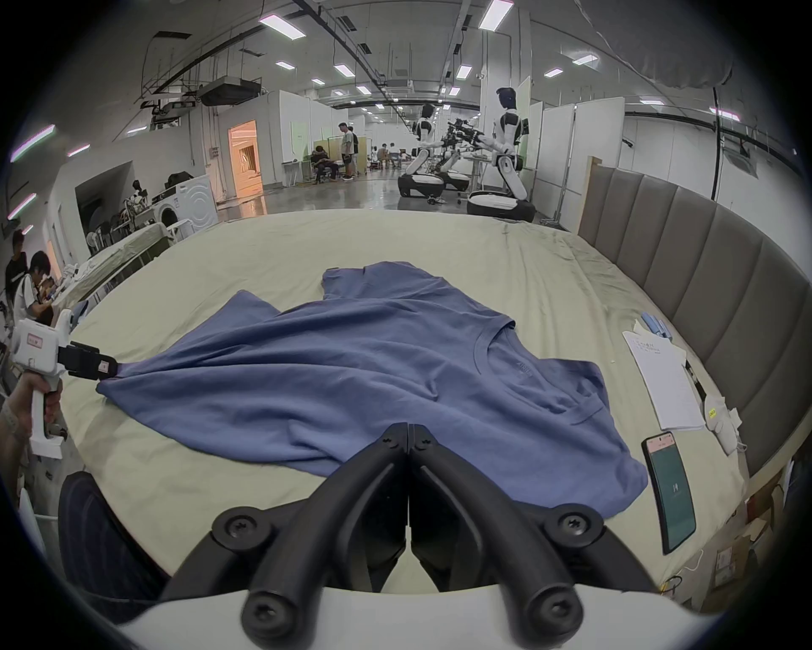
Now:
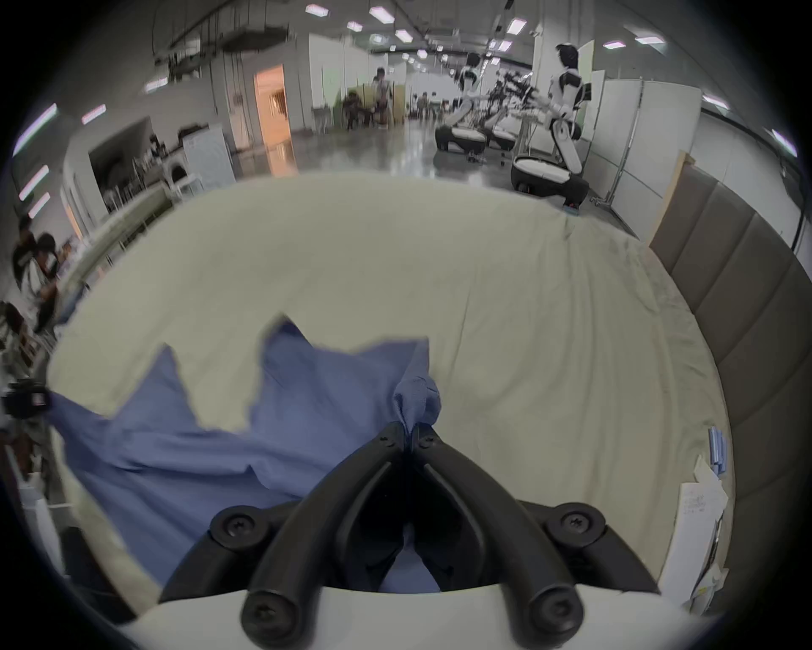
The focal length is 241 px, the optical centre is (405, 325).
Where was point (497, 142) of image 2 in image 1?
[453, 184]
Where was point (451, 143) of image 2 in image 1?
[412, 189]
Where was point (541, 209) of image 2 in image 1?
[488, 221]
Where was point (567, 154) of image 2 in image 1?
[513, 184]
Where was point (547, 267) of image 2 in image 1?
[491, 246]
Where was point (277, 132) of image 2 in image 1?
[248, 187]
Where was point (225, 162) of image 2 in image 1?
[211, 208]
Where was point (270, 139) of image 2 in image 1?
[242, 193]
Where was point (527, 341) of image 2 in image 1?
[482, 272]
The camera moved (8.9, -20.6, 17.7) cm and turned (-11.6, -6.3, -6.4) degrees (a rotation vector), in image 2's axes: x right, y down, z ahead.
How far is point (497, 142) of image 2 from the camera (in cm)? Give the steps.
Match in image 1: (453, 184)
Lens distortion: too large to triangulate
Estimated depth ~ 324.8 cm
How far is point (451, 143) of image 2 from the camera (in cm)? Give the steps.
Match in image 1: (412, 189)
Lens distortion: too large to triangulate
Estimated depth ~ 268.7 cm
